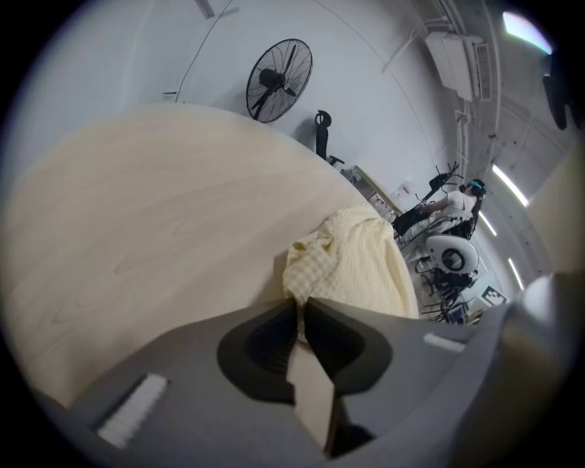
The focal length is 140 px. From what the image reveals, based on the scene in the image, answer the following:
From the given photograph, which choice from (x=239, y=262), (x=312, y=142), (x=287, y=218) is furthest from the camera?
(x=312, y=142)

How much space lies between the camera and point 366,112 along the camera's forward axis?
1.382 metres

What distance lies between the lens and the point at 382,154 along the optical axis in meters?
1.989

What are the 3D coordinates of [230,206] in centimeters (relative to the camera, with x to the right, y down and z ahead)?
(-7.3, -3.0, 14.6)

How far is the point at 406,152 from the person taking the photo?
203.0 centimetres

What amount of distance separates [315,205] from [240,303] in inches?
8.25

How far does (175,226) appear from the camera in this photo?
9.6cm

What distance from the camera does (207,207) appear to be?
0.422 ft

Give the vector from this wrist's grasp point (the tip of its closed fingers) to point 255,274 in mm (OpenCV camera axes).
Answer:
(-42, -18, 1)

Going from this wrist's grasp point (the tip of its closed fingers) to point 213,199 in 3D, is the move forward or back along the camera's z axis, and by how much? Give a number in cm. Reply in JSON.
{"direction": "forward", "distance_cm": 2.8}

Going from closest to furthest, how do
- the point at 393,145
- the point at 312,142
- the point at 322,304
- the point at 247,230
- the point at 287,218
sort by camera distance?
the point at 322,304 → the point at 247,230 → the point at 287,218 → the point at 312,142 → the point at 393,145

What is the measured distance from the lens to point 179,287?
0.247 feet

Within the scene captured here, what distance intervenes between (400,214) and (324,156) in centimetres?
127.9

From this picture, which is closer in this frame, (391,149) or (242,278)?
(242,278)

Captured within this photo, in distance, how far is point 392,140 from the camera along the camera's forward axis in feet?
5.866

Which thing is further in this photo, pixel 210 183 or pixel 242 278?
pixel 210 183

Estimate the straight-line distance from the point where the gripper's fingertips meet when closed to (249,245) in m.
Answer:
0.068

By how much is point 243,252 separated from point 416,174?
418.6cm

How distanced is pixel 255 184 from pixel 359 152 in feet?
7.664

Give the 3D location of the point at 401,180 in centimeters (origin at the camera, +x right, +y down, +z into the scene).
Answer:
(249.8, -123.3, 265.7)

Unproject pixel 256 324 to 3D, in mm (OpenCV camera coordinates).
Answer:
(-20, 48, 62)

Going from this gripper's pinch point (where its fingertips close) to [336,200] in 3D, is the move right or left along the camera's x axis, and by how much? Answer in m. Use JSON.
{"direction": "right", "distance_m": 0.096}

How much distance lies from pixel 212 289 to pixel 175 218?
74mm

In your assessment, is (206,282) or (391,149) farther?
(391,149)

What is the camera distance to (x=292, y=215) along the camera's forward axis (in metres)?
0.194

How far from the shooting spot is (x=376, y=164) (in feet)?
7.017

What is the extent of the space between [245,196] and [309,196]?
13.3 centimetres
